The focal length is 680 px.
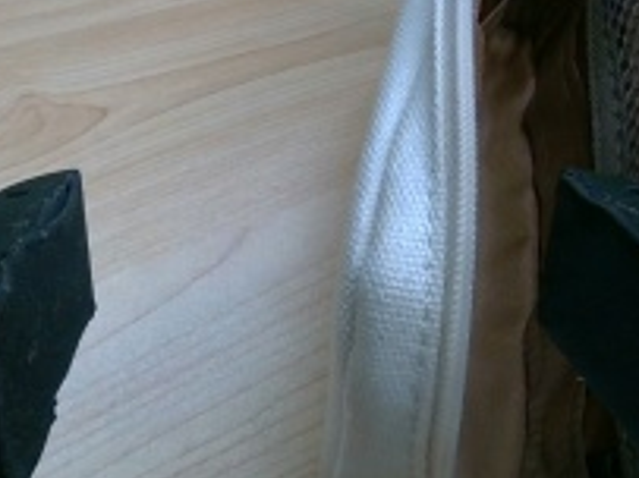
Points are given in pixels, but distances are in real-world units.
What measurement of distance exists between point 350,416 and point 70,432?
8.9 cm

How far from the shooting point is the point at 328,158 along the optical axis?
23.0 cm

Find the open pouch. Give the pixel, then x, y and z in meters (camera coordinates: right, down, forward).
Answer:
(423, 250), at (0.013, 0.001, 0.091)

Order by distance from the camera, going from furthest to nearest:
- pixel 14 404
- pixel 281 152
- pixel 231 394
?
pixel 281 152
pixel 231 394
pixel 14 404

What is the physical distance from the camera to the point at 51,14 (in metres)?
0.24

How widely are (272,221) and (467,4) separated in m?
0.12

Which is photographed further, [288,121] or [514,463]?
[288,121]

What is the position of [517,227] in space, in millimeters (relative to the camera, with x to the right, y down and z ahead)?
(63, -4, 225)

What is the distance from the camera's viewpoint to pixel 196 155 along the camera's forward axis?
0.22 meters

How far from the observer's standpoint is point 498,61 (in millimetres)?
263

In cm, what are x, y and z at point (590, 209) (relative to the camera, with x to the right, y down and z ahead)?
(3.6, -0.4, 9.5)

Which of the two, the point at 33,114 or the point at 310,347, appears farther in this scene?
the point at 33,114

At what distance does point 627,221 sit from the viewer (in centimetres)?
9.0

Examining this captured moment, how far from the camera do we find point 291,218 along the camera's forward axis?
212 mm

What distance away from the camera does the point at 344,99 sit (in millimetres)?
250

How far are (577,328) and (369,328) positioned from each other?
0.03 m

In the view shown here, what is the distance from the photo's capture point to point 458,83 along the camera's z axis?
0.10 meters

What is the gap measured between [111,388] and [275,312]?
0.05m
